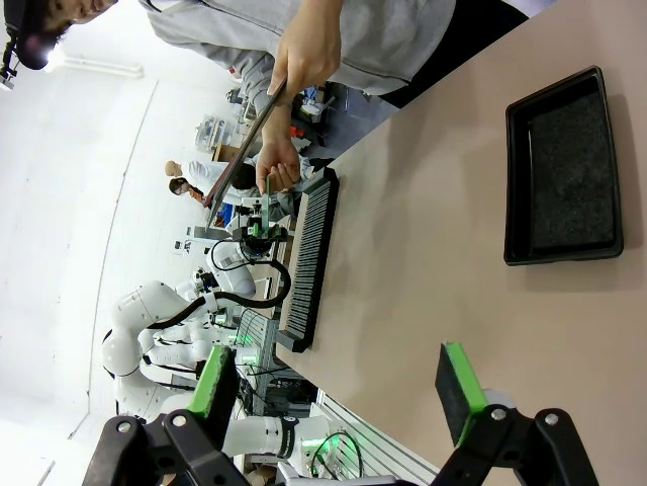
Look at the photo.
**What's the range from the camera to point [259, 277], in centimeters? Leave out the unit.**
241

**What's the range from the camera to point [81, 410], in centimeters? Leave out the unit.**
424

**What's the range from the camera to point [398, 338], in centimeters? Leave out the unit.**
55

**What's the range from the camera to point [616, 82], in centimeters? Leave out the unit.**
25

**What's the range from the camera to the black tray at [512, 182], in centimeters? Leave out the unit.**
35

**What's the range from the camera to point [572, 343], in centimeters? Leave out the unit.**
27

